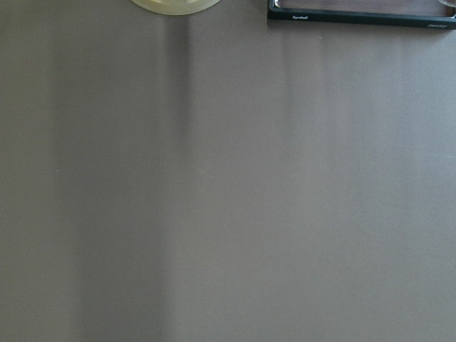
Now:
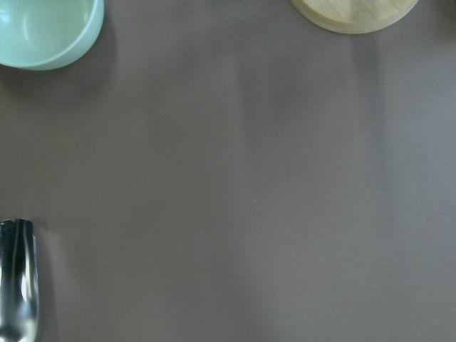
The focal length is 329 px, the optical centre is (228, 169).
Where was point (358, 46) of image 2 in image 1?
[171, 27]
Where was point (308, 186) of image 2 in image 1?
[113, 159]
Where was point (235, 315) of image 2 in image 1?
[31, 283]
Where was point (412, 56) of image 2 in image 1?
[221, 41]
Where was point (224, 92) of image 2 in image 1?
[36, 60]
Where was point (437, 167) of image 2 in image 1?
[236, 147]
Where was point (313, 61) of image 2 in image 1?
[127, 37]
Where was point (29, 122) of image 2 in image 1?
out of view
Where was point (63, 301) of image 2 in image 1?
out of view
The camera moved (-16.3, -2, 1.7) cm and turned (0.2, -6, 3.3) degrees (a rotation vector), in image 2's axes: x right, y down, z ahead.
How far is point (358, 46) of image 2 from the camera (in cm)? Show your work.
Same point in image 1: (171, 27)
Lens distortion: small
Without the rotation = (171, 27) rotated by (-0.2, 6, -3.3) degrees = (198, 33)
Parallax in x = 198 − 358 = -160 px
Pixels from centre = 198 − 228 = -30 px
Depth = (focal length × move right − pixels from centre × move ahead) / parallax = (329 × (-16.3) − (-30) × 1.7) / (-160) = (-5362.7 − (-51)) / (-160) = -5311.7 / (-160) = 33.2 cm
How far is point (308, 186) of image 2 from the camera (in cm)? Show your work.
Same point in image 1: (113, 159)
Lens distortion: small
Without the rotation = (113, 159) rotated by (-0.2, 6, -3.3) degrees = (150, 166)
Parallax in x = 150 − 308 = -158 px
Pixels from centre = 150 − 228 = -78 px
Depth = (focal length × move right − pixels from centre × move ahead) / parallax = (329 × (-16.3) − (-78) × 1.7) / (-158) = (-5362.7 − (-132.6)) / (-158) = -5230.1 / (-158) = 33.1 cm
